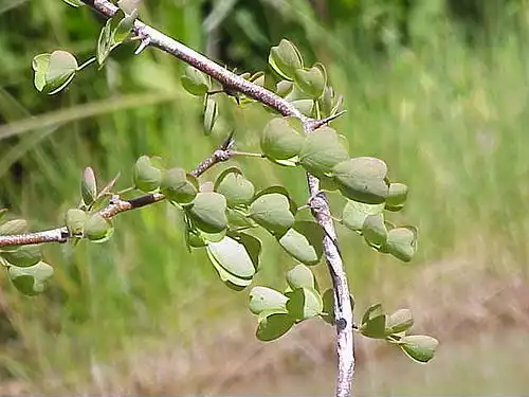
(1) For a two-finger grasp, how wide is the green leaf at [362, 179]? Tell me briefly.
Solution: About 0.6 inches across.
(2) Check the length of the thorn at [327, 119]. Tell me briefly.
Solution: 0.5 inches end to end.
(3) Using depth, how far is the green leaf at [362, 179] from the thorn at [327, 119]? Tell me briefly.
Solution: Best guess: 1.6 inches.
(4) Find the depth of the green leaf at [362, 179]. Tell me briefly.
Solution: 20.4 inches from the camera.
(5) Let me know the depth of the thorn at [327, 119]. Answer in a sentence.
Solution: It's roughly 21.6 inches from the lens.
